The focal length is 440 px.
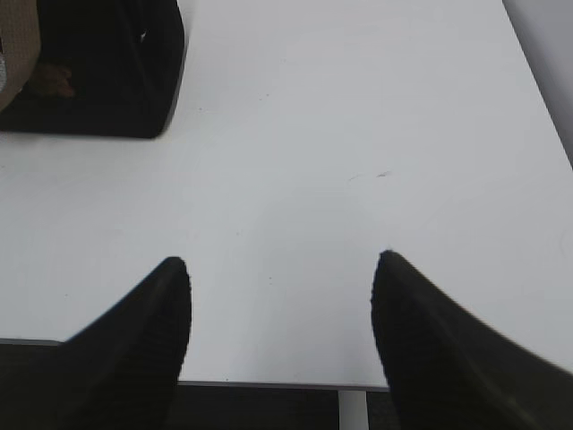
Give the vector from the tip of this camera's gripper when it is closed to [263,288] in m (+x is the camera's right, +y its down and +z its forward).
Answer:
(-0.018, 0.043, 0.214)

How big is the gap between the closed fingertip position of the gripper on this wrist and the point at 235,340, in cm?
21.0

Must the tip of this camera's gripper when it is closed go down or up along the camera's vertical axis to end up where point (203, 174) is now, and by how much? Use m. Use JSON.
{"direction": "up", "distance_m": 0.047}

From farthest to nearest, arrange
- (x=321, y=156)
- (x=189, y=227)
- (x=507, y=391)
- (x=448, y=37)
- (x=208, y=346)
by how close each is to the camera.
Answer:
(x=448, y=37)
(x=321, y=156)
(x=189, y=227)
(x=208, y=346)
(x=507, y=391)

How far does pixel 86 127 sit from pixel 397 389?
1.221ft

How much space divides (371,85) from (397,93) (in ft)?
0.094

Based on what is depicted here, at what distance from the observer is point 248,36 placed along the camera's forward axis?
0.494m

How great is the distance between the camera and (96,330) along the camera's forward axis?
0.082 m

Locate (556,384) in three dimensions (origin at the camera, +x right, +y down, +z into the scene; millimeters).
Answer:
(40, 28, 65)

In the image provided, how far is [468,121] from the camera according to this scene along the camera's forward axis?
1.429 ft

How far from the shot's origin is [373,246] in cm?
35.7

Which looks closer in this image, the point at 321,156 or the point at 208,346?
the point at 208,346

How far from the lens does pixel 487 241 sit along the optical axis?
36.4cm

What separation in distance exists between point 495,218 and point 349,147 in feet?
0.460

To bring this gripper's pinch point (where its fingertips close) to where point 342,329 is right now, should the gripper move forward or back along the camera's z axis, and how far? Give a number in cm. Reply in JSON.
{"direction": "forward", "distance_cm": 19.9}

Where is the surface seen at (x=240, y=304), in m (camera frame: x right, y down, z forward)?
(-0.036, 0.079, 0.328)

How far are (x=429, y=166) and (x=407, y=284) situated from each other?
32.5 cm

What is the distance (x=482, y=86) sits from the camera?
46.3cm

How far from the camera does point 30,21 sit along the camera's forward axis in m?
0.316

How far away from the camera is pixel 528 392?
2.48 inches

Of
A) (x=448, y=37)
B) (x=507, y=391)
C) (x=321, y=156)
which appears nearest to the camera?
(x=507, y=391)

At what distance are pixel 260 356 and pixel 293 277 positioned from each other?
0.064 meters

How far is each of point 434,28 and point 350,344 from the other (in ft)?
1.247

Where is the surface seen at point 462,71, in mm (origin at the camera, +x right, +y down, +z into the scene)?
(186, -137, 474)

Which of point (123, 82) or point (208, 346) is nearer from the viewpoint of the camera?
point (208, 346)

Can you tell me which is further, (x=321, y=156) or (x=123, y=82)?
(x=321, y=156)

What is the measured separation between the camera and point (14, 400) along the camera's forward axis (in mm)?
60
